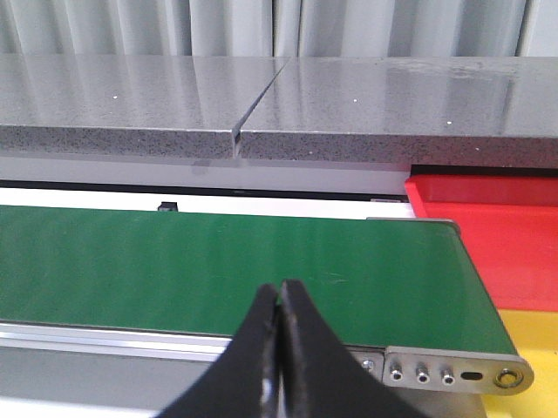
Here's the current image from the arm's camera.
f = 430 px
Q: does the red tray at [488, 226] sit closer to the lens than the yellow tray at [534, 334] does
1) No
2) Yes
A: 1
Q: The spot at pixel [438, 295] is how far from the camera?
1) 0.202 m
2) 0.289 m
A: 2
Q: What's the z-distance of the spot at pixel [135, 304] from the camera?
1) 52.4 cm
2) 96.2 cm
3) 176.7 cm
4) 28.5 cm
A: 4
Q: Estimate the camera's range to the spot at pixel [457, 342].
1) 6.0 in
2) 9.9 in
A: 2
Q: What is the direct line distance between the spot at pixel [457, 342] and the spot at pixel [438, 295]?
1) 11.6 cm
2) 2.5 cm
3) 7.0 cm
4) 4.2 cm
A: 4
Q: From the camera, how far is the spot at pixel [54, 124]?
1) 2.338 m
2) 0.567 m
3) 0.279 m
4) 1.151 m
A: 2
